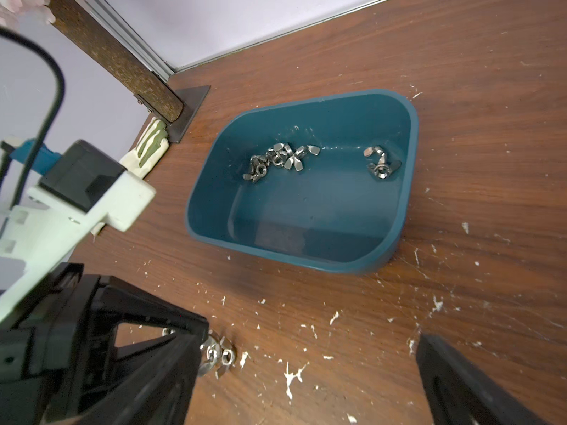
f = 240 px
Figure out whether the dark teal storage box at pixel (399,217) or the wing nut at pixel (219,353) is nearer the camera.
The dark teal storage box, by the look of it.
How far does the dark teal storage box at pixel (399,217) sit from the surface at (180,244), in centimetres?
Roughly 33.3 centimetres.
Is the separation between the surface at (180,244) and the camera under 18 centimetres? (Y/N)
N
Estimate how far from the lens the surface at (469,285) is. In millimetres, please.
I'd say 180 millimetres.
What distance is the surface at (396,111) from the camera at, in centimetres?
Roughly 21.4 centimetres from the viewpoint.
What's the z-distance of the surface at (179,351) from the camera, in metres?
0.083 metres.
